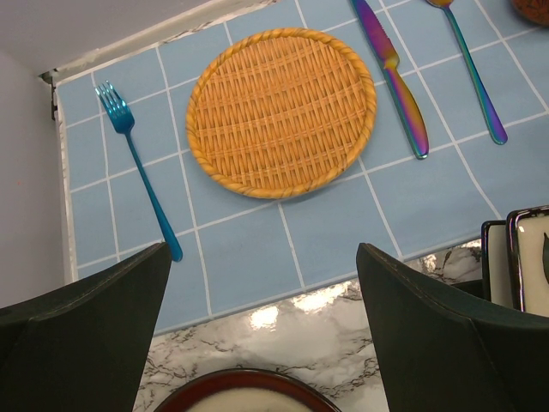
Input: Which of these two is closer to the gripper's fingertips: the glossy dark plate at <216, 382> or the knife at <382, 46>?
Output: The glossy dark plate.
Input: For a robot that picked up the fork at <121, 116>, which way would it carry it to reach the knife at <382, 46>, left or right in the frame?
Output: Right.
Input: Considering only the vertical axis of the image, is the spoon at <498, 133> down or up from the glossy dark plate at <216, 382>?
Output: Up.
Input: In the displayed image, does the knife at <382, 46> lie down or up relative to the fork at <121, 116>?
Output: Up.
